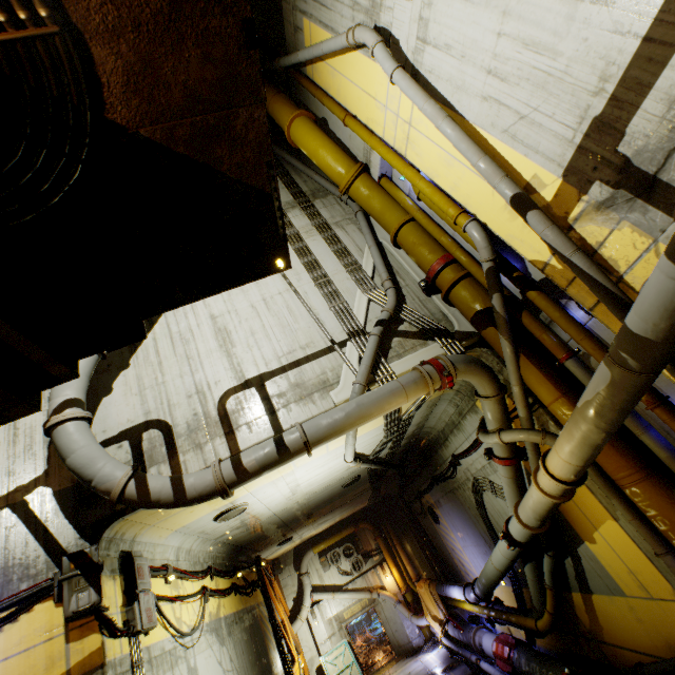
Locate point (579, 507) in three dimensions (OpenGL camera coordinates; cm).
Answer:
(487, -343, -679)

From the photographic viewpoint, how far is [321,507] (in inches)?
565

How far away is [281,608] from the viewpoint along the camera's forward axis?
56.2 feet

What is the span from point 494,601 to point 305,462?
9.24 metres

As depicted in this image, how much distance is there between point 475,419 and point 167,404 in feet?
24.7

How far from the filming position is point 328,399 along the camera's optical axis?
6770mm

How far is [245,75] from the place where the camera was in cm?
278

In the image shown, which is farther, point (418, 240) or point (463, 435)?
point (463, 435)

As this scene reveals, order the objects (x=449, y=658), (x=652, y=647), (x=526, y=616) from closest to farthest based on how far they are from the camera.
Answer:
1. (x=652, y=647)
2. (x=526, y=616)
3. (x=449, y=658)

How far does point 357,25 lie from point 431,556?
21.2m

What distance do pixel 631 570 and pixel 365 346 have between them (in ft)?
20.9

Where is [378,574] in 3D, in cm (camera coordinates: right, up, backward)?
(236, -1377, -1962)

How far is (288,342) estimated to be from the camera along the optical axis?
24.8 feet

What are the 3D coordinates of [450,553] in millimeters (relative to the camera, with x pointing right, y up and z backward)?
(5147, -9791, -15320)

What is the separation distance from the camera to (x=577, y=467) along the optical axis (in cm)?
490

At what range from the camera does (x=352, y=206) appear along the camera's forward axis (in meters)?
9.85

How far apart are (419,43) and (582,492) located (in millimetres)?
8883

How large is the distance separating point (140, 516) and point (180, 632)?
2683 mm

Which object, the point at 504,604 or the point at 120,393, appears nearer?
the point at 120,393

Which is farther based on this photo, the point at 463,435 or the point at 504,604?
the point at 504,604

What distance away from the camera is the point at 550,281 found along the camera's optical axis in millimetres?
5957

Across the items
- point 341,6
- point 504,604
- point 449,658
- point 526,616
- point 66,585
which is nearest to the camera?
point 66,585

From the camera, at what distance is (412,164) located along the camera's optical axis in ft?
24.3
